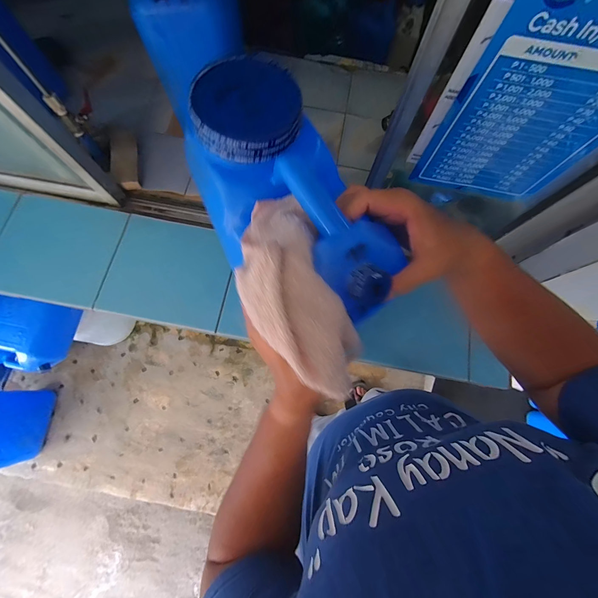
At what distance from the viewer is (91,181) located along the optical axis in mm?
660

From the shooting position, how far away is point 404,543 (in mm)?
202

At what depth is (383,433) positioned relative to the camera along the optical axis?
349 millimetres

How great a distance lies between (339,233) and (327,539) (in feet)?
0.88

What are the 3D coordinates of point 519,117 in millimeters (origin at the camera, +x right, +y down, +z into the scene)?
(275, -227, 343)

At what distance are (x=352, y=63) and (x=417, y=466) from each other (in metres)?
1.14

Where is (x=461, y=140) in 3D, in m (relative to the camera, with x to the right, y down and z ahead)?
(0.231, -0.225, 0.389)

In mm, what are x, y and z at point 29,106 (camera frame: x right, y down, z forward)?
(-467, -333, 476)

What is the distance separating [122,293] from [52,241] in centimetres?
29.5

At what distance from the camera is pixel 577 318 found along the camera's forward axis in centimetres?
33.2

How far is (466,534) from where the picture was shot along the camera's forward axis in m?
0.19

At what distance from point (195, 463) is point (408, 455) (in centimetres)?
143.2

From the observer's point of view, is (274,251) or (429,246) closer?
(274,251)

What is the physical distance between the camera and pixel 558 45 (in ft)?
0.88

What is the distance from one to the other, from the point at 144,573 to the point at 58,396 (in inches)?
39.46

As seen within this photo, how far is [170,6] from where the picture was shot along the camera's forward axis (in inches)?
17.87

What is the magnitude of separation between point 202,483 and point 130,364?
2.373 feet

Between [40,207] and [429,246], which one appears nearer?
[429,246]

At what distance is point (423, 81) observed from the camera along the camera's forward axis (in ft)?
1.04

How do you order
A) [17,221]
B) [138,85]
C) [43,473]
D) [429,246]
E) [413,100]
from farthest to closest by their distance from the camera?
1. [43,473]
2. [138,85]
3. [17,221]
4. [413,100]
5. [429,246]

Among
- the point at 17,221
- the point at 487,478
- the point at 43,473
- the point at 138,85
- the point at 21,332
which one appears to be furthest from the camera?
the point at 43,473

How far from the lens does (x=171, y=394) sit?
1472mm

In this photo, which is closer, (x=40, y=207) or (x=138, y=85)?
(x=40, y=207)
